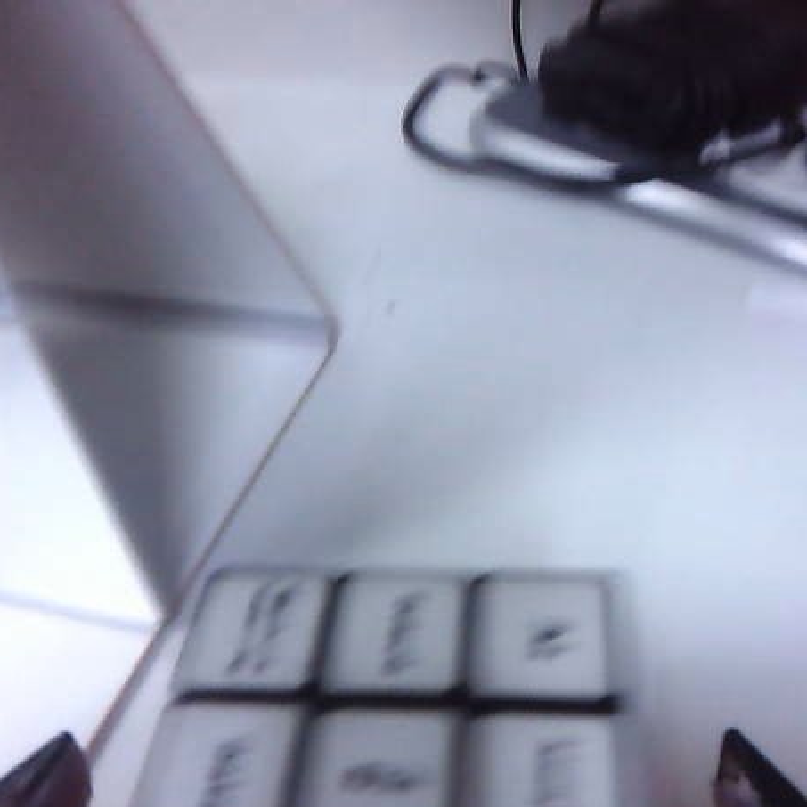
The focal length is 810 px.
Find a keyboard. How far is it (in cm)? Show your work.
Location: (373, 711)
Edges: (164, 710), (626, 710)
Span in pixels = 626 - 164 = 462 px
Actual span: about 5.7 cm
Distance = focal length * actual span / span in pixels = 810 * 5.7 / 462 = 10.0 cm
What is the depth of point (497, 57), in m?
0.37
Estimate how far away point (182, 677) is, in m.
0.10
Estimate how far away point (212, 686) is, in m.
0.10
